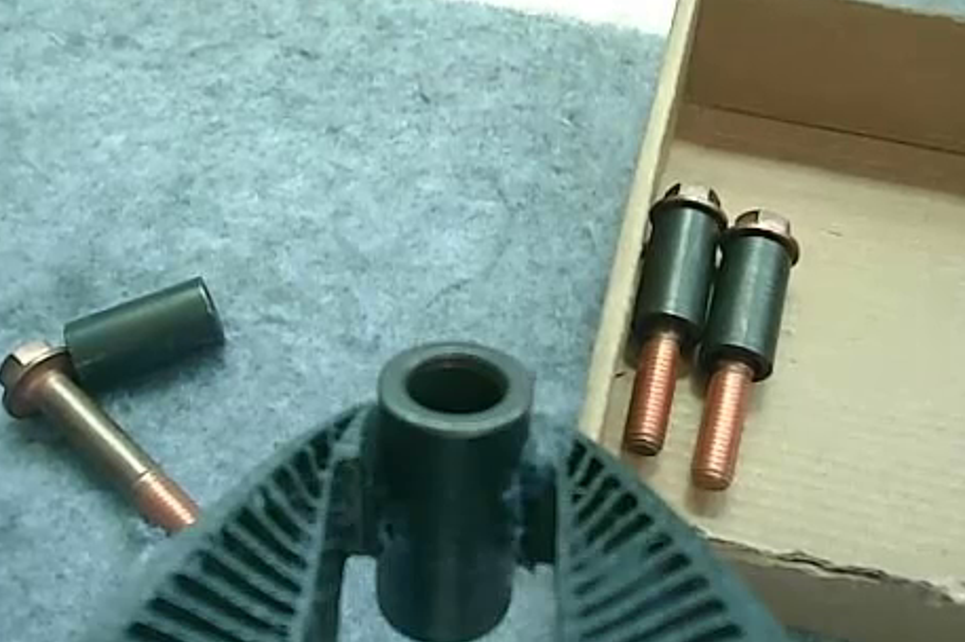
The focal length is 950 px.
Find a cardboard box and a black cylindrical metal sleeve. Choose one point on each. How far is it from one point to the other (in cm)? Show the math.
Cardboard box: pixel (938, 501), depth ~ 22.5 cm
Black cylindrical metal sleeve: pixel (427, 529), depth ~ 11.5 cm
Gap across the image ~ 11.4 cm
Depth gap = 22.5 - 11.5 = 11.0 cm
Straight-line distance = sqrt(gap across the image**2 + depth gap**2) = sqrt(11.4**2 + 11.0**2) = 15.8 cm
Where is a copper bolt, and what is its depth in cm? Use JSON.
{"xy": [34, 374], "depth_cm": 22.3}
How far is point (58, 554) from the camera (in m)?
0.21
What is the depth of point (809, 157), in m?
0.28
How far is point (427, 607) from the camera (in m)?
0.12
